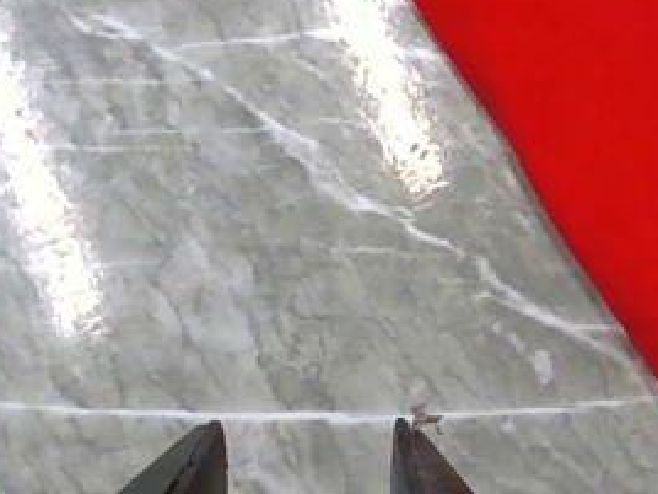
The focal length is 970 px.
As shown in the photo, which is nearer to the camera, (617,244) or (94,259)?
(617,244)

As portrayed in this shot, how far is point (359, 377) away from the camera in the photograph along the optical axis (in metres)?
0.263

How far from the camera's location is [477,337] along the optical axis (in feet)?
0.857

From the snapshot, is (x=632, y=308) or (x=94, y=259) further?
(x=94, y=259)

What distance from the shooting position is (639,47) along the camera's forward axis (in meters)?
0.262

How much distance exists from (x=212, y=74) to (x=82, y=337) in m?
0.083

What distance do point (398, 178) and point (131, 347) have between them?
8.9 centimetres

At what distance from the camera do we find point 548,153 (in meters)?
0.261

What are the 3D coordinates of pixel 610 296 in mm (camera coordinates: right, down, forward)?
(74, 13, 254)

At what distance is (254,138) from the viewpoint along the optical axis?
275 mm

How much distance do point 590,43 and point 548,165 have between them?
0.114ft

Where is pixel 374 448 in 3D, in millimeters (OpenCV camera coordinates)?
(12, 55, 261)

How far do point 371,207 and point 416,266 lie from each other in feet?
0.067

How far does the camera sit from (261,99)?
0.906 ft

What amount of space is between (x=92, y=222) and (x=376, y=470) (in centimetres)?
10.7

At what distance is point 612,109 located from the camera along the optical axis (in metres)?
0.260

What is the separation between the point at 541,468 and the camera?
0.255 m

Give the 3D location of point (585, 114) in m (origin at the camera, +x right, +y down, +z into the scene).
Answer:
(0.069, -0.035, 0.261)

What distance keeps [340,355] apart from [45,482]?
91mm

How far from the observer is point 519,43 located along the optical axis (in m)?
0.266
